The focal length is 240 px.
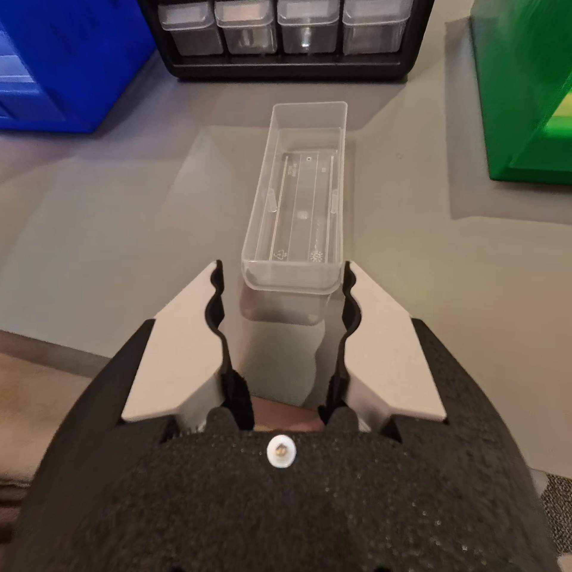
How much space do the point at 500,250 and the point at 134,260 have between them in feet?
0.87

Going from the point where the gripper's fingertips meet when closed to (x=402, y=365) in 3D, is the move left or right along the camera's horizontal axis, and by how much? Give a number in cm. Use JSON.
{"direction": "right", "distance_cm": 3.6}

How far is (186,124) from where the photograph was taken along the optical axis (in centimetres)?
25.3

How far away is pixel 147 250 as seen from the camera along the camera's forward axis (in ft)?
0.63

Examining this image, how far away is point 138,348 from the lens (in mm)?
78

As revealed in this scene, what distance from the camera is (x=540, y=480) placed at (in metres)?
0.12

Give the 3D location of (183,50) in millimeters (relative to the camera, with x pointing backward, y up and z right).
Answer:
(-264, 259, -113)

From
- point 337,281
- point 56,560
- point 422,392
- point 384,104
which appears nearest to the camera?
point 56,560

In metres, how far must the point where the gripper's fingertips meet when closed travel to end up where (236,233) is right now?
0.06

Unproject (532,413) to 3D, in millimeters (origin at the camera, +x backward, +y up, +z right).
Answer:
(-125, -66, 128)

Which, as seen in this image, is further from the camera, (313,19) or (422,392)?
(313,19)

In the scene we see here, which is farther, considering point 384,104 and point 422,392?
point 384,104

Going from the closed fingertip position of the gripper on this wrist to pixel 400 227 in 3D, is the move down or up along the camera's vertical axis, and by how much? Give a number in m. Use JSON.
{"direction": "up", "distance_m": 0.028}

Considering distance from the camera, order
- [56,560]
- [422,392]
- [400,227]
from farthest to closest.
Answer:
1. [400,227]
2. [422,392]
3. [56,560]

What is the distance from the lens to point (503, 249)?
16.2 centimetres

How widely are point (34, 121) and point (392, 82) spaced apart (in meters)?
0.37

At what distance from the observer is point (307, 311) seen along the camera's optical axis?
159mm

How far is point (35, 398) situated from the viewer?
0.19 m

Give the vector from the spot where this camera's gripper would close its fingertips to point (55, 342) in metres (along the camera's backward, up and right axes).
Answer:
(-0.015, -0.054, -0.160)

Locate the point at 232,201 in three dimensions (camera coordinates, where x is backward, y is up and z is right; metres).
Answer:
(-0.204, 0.071, -0.045)

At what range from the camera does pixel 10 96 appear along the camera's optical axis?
0.22 meters

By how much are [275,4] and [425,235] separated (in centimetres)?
24.8

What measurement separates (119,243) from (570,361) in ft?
1.02

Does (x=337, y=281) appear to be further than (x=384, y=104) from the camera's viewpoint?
No

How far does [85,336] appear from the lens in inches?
6.57

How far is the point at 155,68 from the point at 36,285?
0.990ft

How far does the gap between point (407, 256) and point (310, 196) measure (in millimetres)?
89
